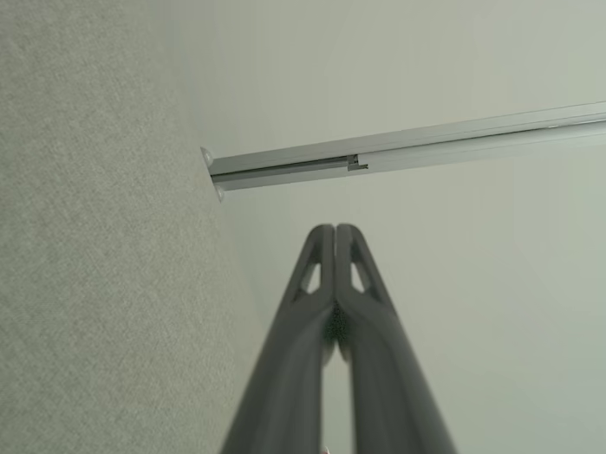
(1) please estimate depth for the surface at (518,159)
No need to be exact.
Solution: About 69 centimetres.
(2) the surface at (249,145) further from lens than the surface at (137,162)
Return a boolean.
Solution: True
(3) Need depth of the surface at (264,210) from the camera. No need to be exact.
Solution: About 81 centimetres.
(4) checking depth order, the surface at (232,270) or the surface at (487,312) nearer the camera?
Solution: The surface at (232,270).
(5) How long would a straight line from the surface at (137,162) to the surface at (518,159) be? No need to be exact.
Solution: About 62 centimetres.
